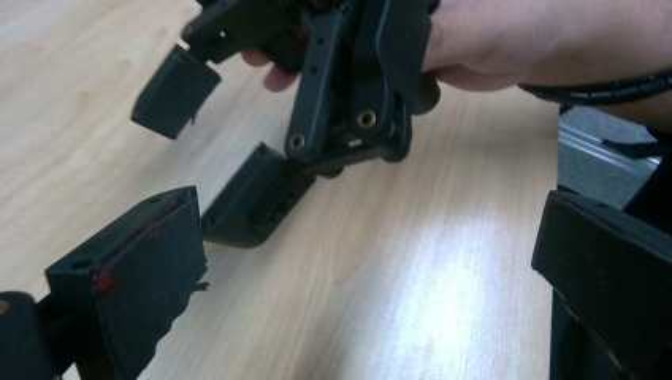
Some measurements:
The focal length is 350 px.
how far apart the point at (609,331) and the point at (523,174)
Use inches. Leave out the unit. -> 8.4
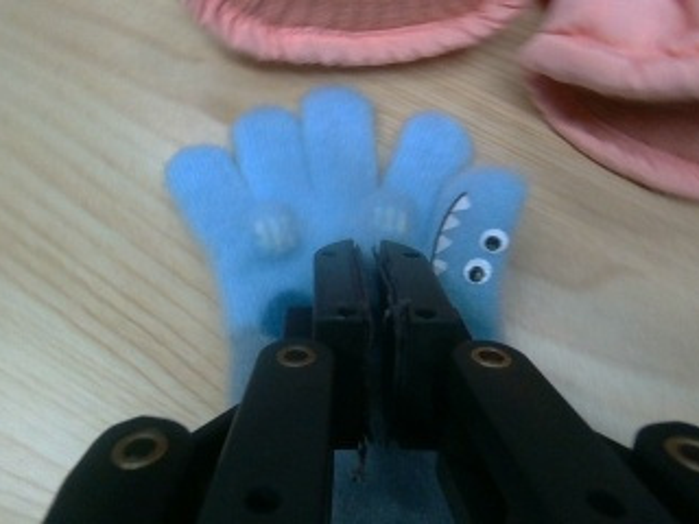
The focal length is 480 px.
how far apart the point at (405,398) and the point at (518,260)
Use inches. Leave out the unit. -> 2.3
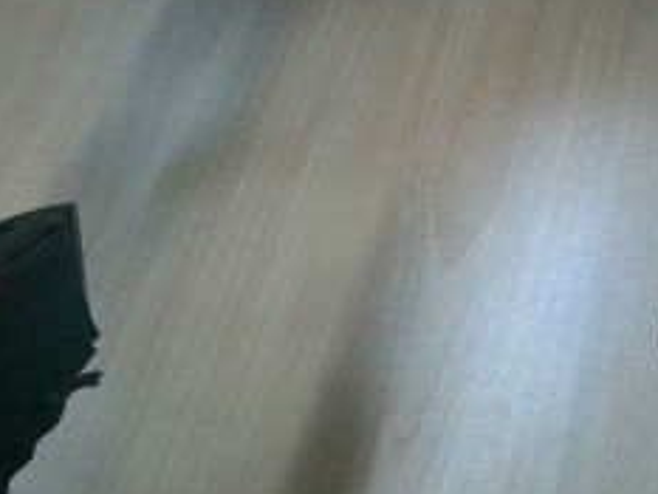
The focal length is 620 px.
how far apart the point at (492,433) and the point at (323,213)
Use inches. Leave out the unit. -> 3.3
